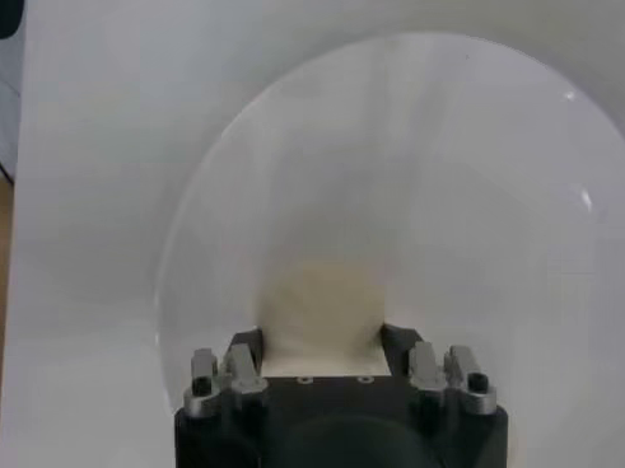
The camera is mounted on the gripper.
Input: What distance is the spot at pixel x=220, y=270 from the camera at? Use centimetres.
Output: ~22.7 cm.
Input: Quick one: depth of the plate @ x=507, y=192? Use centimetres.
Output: ~26.3 cm.
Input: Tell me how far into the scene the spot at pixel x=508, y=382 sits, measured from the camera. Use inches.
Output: ~10.7 in.
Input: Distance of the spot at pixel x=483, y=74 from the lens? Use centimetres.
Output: ~23.8 cm.
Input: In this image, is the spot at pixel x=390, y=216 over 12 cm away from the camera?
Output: Yes.
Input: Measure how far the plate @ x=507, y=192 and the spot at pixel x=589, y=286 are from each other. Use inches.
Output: ~3.4 in.
